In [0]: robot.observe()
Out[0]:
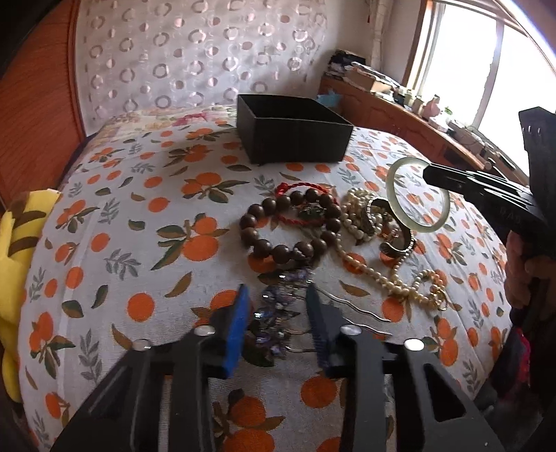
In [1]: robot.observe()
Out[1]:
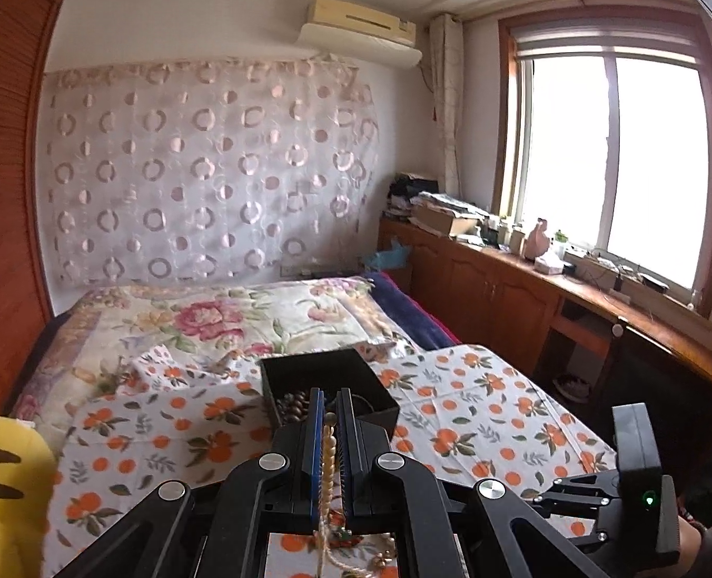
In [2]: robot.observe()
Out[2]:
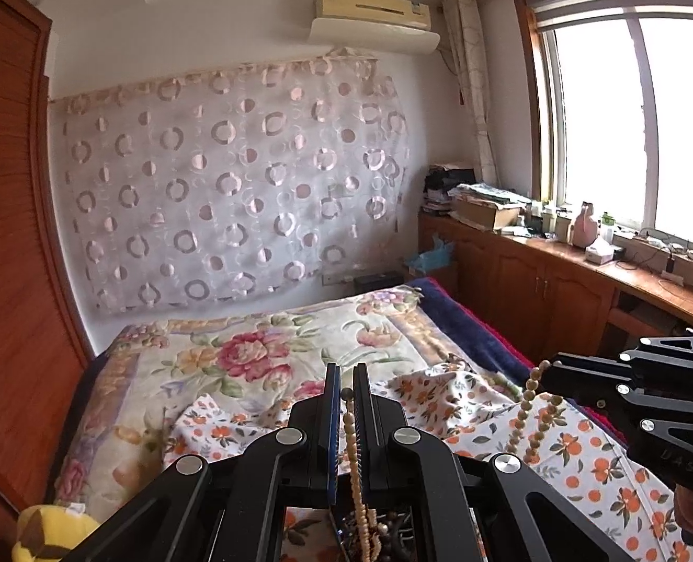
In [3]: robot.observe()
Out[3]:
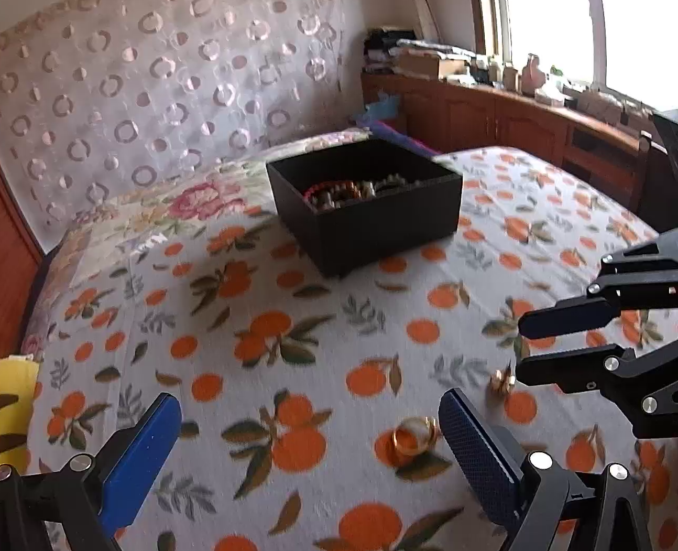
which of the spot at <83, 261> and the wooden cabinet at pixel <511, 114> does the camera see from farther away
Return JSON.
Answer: {"result": "wooden cabinet at pixel <511, 114>"}
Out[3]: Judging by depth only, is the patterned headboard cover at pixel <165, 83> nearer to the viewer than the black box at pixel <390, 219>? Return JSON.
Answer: {"result": false}
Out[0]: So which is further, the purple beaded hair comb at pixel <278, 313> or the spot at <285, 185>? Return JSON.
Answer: {"result": "spot at <285, 185>"}
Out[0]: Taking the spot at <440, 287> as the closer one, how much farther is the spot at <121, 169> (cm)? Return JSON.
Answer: {"result_cm": 5.4}
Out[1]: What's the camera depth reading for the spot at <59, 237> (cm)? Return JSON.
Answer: {"result_cm": 141.4}
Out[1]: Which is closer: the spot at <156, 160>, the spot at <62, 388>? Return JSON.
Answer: {"result": "spot at <62, 388>"}
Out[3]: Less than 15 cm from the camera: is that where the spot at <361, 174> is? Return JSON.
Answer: {"result": false}
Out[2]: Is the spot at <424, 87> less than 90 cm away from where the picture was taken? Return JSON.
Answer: {"result": false}
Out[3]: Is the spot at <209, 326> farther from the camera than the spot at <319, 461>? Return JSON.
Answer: {"result": true}
